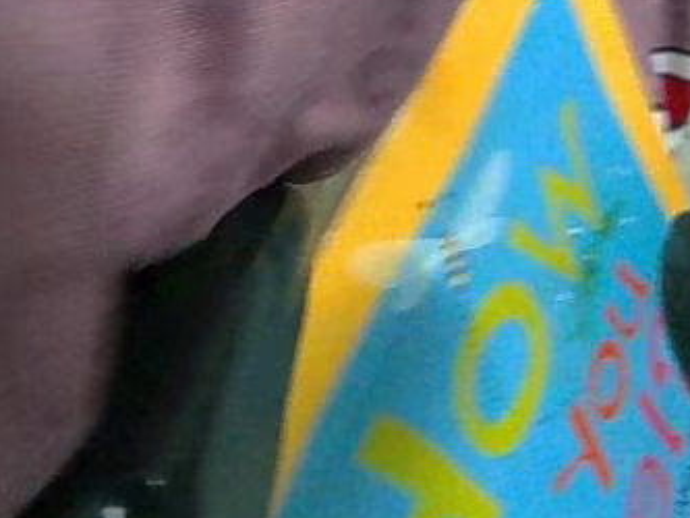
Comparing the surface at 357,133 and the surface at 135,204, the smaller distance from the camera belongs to the surface at 135,204.
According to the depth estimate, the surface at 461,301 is 0.127 meters from the camera.
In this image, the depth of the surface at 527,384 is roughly 0.138 meters.
